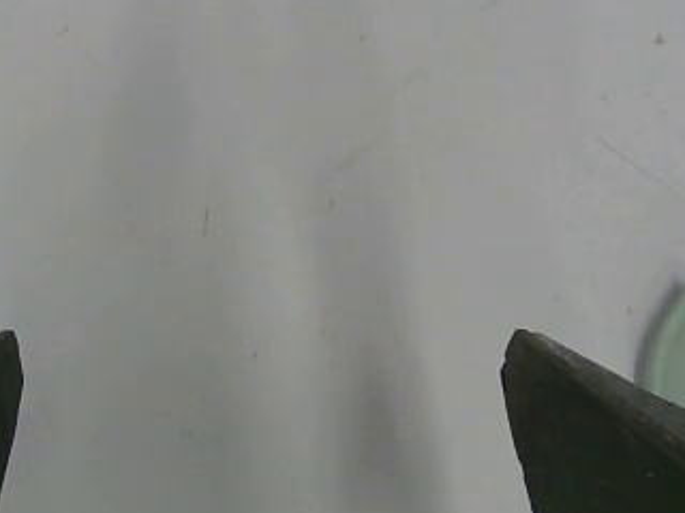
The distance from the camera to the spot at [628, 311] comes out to 25.3 centimeters.
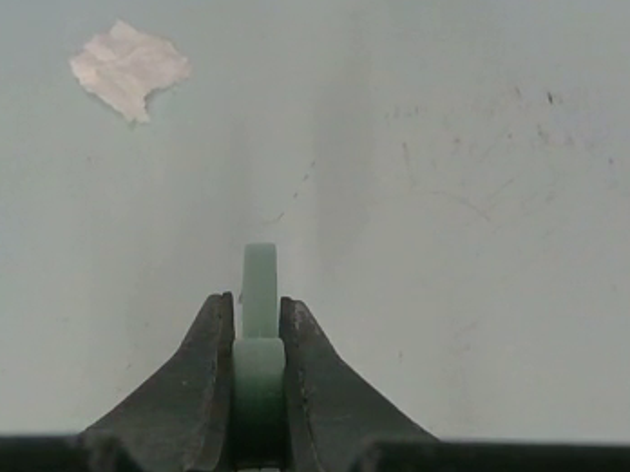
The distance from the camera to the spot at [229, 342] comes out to 11.9 centimeters.
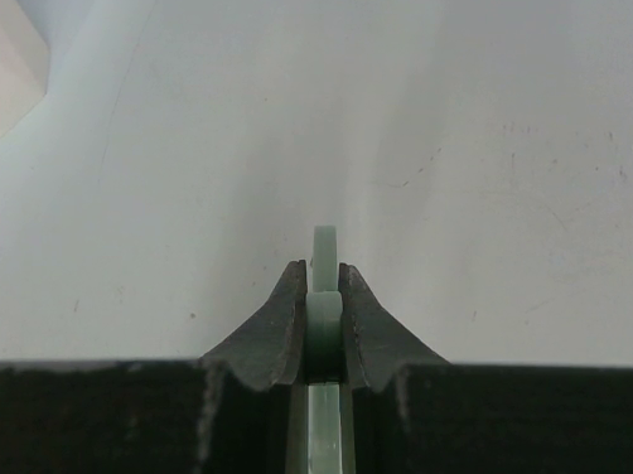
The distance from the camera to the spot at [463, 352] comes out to 37.6 centimeters.
